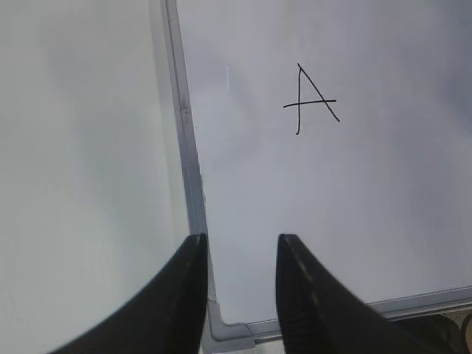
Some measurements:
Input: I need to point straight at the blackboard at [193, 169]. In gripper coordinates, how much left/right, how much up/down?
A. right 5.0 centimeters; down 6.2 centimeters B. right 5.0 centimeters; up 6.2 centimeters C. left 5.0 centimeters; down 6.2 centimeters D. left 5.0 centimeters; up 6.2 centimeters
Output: C.
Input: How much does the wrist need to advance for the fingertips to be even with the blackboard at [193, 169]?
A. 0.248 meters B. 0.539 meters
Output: A.
